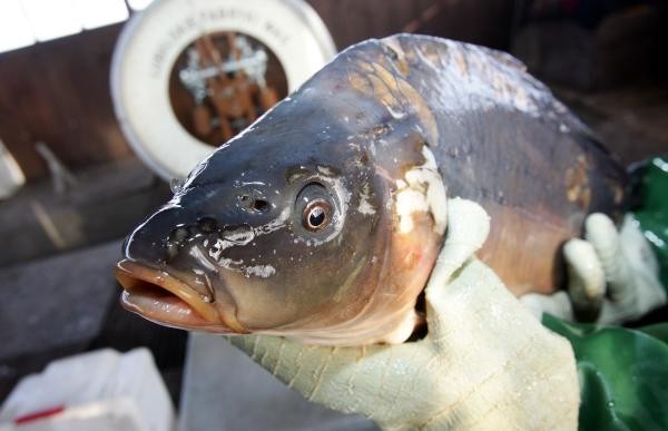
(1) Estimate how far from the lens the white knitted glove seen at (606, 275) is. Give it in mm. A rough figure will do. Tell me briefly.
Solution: Looks like 561mm.
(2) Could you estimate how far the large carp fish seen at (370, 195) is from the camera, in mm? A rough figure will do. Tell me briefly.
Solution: Its depth is about 406mm.
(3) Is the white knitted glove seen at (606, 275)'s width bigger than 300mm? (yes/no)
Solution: No.
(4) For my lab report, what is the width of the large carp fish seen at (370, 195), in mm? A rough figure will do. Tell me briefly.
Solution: I'd say 171mm.
